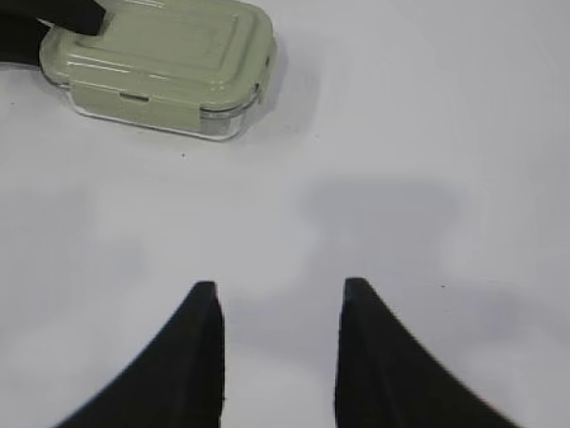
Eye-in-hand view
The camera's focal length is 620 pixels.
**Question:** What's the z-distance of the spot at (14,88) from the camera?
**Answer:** Approximately 45.6cm.

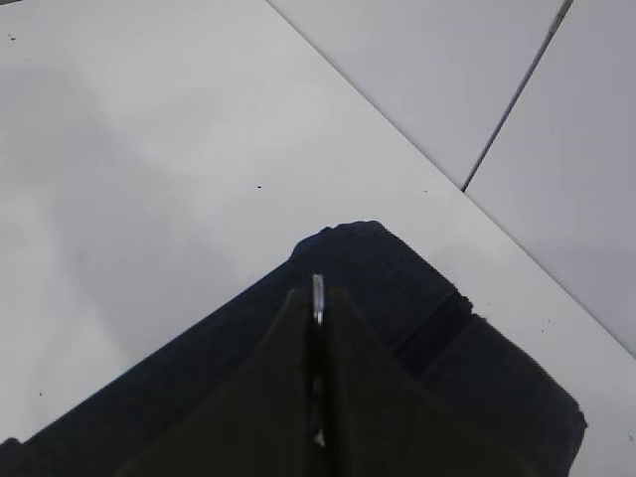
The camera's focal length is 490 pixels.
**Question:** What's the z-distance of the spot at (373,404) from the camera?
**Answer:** Approximately 7.3cm.

